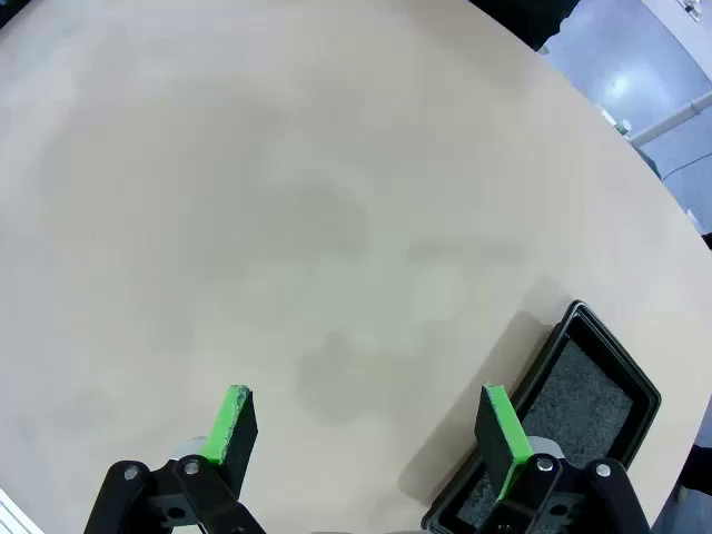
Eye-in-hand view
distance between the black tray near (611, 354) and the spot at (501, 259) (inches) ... 4.6
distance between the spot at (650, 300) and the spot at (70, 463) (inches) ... 19.2
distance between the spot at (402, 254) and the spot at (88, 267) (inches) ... 8.4
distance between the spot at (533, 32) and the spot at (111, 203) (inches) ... 20.7
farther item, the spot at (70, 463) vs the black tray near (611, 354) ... black tray near (611, 354)
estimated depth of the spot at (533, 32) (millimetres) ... 431
